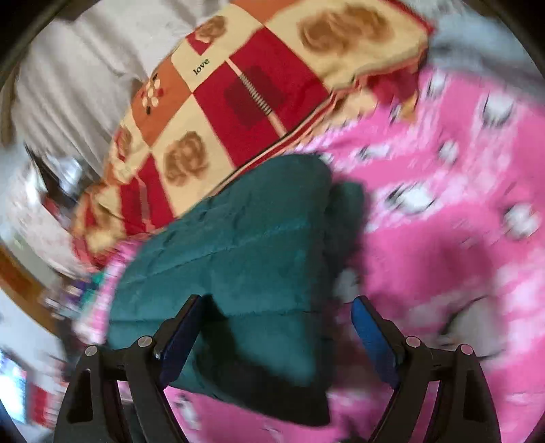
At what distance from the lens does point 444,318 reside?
0.092 metres

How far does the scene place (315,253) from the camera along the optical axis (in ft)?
0.355

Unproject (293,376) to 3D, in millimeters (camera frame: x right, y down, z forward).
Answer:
(9, 59, 79)

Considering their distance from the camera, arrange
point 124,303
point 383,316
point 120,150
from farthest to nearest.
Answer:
point 120,150 → point 124,303 → point 383,316

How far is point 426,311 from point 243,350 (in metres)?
0.113

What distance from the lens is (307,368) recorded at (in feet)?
0.257

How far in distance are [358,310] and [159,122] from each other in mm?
701

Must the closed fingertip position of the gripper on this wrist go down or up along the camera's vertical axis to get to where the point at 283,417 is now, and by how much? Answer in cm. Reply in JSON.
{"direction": "down", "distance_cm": 4.9}

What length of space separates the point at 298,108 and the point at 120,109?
1.035 metres

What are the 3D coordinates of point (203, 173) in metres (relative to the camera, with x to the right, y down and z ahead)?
(-0.184, -0.177, 0.502)

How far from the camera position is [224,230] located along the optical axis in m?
0.146

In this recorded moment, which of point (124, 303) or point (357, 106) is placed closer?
point (124, 303)

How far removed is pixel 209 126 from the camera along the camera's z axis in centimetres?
44.6

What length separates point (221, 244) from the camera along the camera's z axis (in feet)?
0.449

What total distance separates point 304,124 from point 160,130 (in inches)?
17.95

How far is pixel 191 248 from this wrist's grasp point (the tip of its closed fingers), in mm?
77

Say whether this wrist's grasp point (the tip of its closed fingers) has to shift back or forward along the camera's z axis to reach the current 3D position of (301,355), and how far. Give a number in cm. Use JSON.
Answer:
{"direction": "back", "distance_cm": 4.8}

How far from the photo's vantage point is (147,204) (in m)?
0.633

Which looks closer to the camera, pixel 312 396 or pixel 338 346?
pixel 312 396

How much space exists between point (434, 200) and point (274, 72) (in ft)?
1.296

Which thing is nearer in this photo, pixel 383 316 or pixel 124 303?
pixel 383 316

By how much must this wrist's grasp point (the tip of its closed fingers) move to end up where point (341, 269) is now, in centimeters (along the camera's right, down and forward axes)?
(5.4, -1.4, 3.8)

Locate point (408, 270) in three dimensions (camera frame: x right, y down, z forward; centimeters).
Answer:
(9.8, 2.1, 13.0)

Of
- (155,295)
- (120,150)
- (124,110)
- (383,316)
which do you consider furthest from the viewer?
(124,110)

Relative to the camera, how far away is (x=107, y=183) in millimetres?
715

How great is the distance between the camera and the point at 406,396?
0.041 m

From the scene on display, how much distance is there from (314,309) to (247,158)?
419 millimetres
